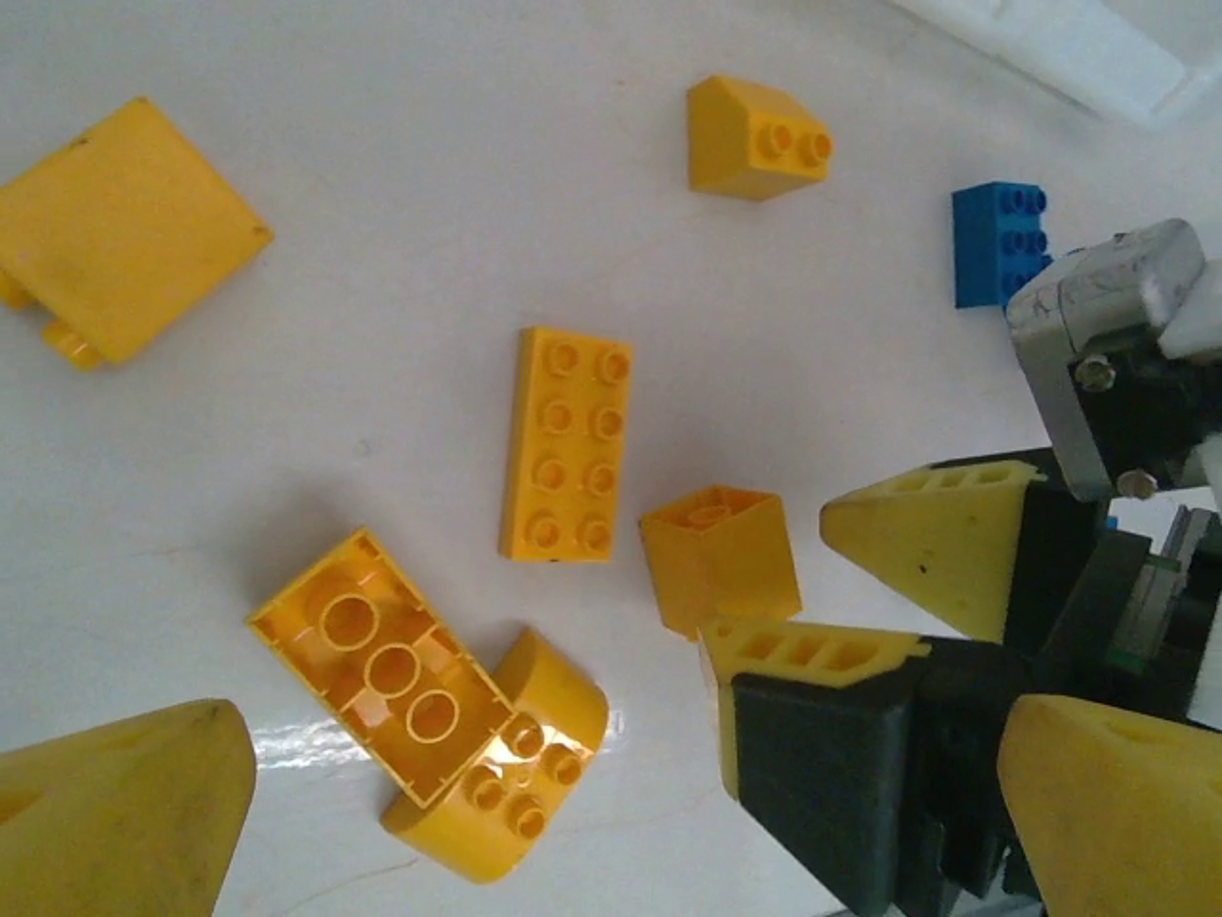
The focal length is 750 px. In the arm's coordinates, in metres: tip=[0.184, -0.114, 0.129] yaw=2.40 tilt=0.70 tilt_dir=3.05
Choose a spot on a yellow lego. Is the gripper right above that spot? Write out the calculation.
Yellow lego: pixel (121, 230)
Spot straight below the gripper: (396, 595)
Offset right in the image ~ -0.050 m
Offset up in the image ~ 0.075 m
Image right, in the arm's axes = (cos(yaw), sin(yaw)) = (cos(2.40), sin(2.40)) = (-0.737, 0.675)
Image up, in the arm's axes = (-sin(yaw), cos(yaw)) = (-0.675, -0.737)
Move = offset right * image right + offset up * image up = -0.050 * (-0.737, 0.675) + 0.075 * (-0.675, -0.737) = (-0.014, -0.089) m
Goal = tip + move = (0.184, -0.114) + (-0.014, -0.089) = (0.170, -0.203) m
Length of the move = sqrt((-0.014)**2 + (-0.089)**2) = 0.090 m
Lined up (within 0.02 m)? 0.090 >= 0.02, so no
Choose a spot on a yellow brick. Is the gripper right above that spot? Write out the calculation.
Yellow brick: pixel (718, 553)
Spot straight below the gripper: (396, 595)
Offset right in the image ~ 0.089 m
Offset up in the image ~ 0.001 m
Image right, in the arm's axes = (cos(yaw), sin(yaw)) = (cos(2.40), sin(2.40)) = (-0.737, 0.675)
Image up, in the arm's axes = (-sin(yaw), cos(yaw)) = (-0.675, -0.737)
Move = offset right * image right + offset up * image up = 0.089 * (-0.737, 0.675) + 0.001 * (-0.675, -0.737) = (-0.066, 0.059) m
Goal = tip + move = (0.184, -0.114) + (-0.066, 0.059) = (0.118, -0.055) m
Length of the move = sqrt((-0.066)**2 + 0.059**2) = 0.089 m
Lined up (within 0.02 m)? 0.089 >= 0.02, so no
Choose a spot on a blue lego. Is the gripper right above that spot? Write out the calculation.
Blue lego: pixel (999, 237)
Spot straight below the gripper: (396, 595)
Offset right in the image ~ 0.241 m
Offset up in the image ~ 0.108 m
Image right, in the arm's axes = (cos(yaw), sin(yaw)) = (cos(2.40), sin(2.40)) = (-0.737, 0.675)
Image up, in the arm's axes = (-sin(yaw), cos(yaw)) = (-0.675, -0.737)
Move = offset right * image right + offset up * image up = 0.241 * (-0.737, 0.675) + 0.108 * (-0.675, -0.737) = (-0.251, 0.083) m
Goal = tip + move = (0.184, -0.114) + (-0.251, 0.083) = (-0.067, -0.031) m
Length of the move = sqrt((-0.251)**2 + 0.083**2) = 0.264 m
Lined up (within 0.02 m)? 0.264 >= 0.02, so no
